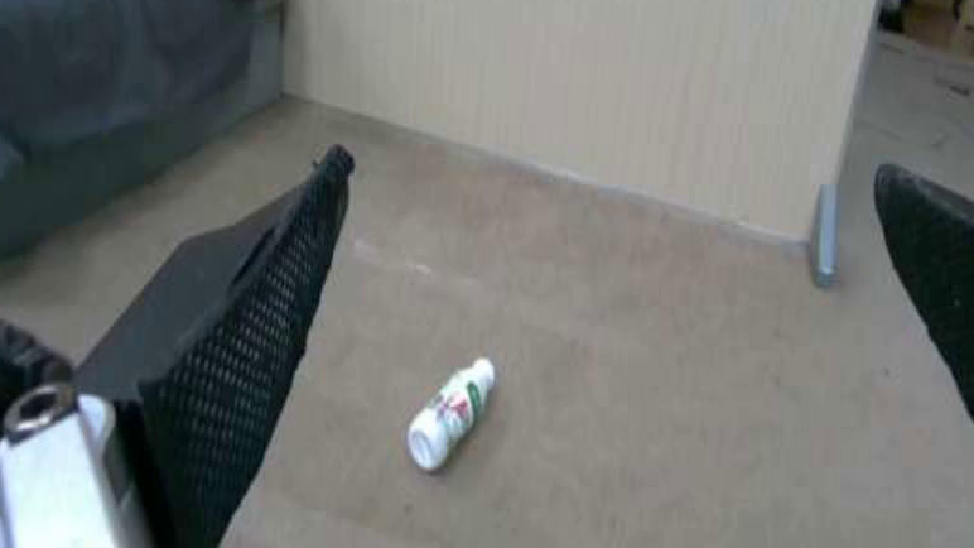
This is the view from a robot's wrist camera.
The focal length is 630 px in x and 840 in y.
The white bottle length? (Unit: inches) 5.4
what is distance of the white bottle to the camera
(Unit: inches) 27.9
